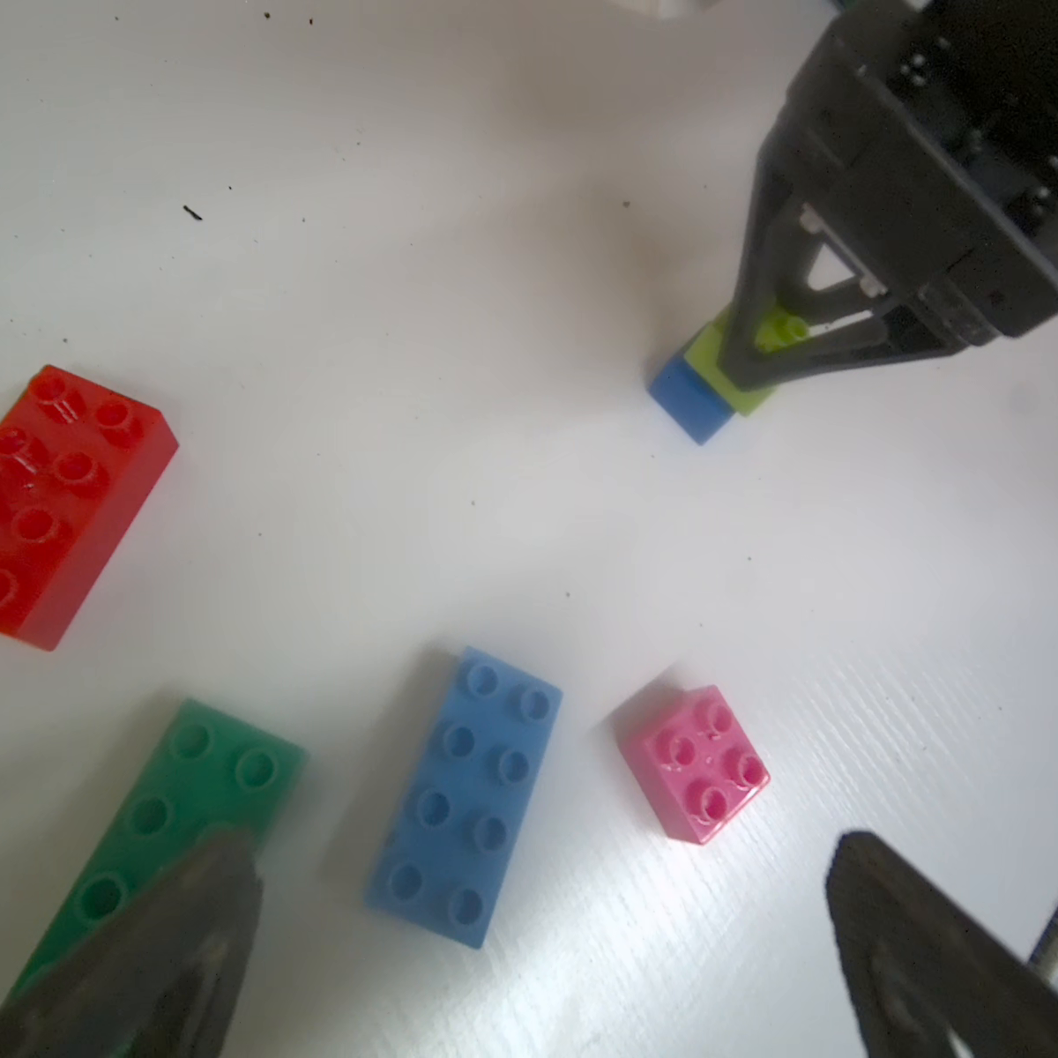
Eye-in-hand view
Query: Would denying that the green brick near (220,773) is to the left of the pink brick near (696,765) be a mistake?
Result: yes
Query: If someone at the camera is told to take the rightmost of the two, which do they pick, the green brick near (220,773) or the pink brick near (696,765)?
Result: the pink brick
